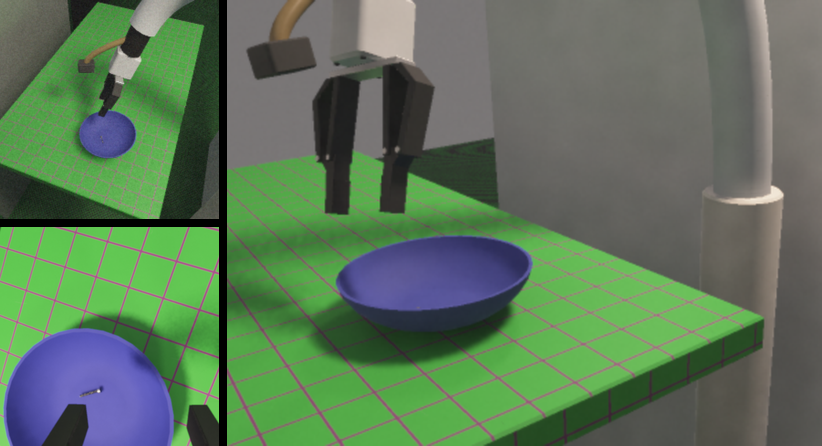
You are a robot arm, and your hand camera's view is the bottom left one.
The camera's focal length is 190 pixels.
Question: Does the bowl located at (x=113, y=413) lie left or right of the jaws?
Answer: left

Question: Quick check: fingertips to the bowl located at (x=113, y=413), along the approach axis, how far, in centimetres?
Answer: 7.0 cm

